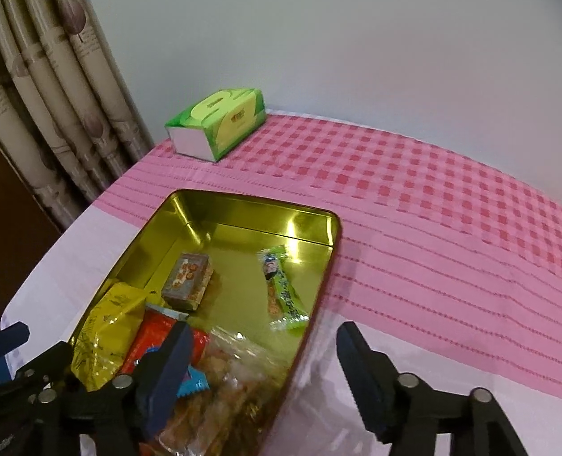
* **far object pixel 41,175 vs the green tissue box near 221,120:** pixel 41,175
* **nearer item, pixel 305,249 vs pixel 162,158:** pixel 305,249
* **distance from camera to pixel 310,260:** 9.6 in
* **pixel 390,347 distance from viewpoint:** 7.2 in
